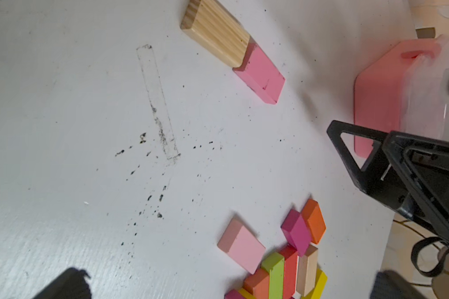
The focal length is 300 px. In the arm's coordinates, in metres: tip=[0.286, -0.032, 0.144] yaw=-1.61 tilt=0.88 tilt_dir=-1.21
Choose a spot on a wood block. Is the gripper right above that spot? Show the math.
Wood block: pixel (215, 29)
Going straight down, the gripper lands at: (74, 180)
Offset right in the image ~ 0.103 m
Offset up in the image ~ 0.091 m
Image right, in the arm's axes = (cos(yaw), sin(yaw)) = (cos(-1.61), sin(-1.61)) = (-0.039, -0.999)
Image up, in the arm's axes = (-sin(yaw), cos(yaw)) = (0.999, -0.039)
Move = offset right * image right + offset up * image up = 0.103 * (-0.039, -0.999) + 0.091 * (0.999, -0.039) = (0.087, -0.106) m
Target = tip + move = (0.286, -0.032) + (0.087, -0.106) = (0.373, -0.138) m
Length of the move = sqrt(0.087**2 + (-0.106)**2) = 0.137 m
Lined up (within 0.02 m)? 0.137 >= 0.02, so no
